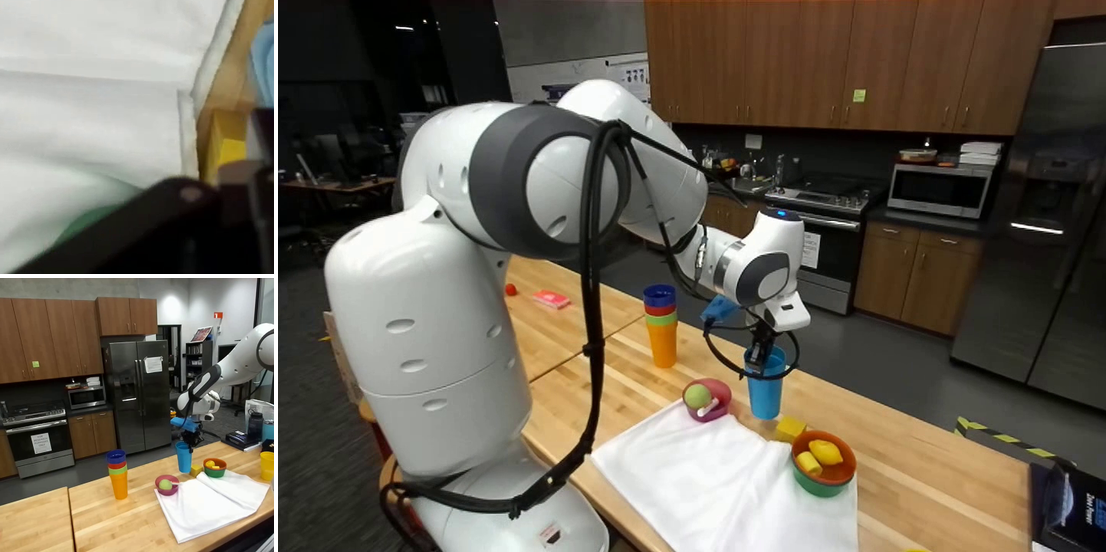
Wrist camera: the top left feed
The real-world distance between pixel (141, 54) and pixel (215, 116) is approximately five centimetres.
From where the picture was taken, pixel (215, 116) is about thirty-three centimetres away.
The camera depth at pixel (21, 255) is thirty-seven centimetres.
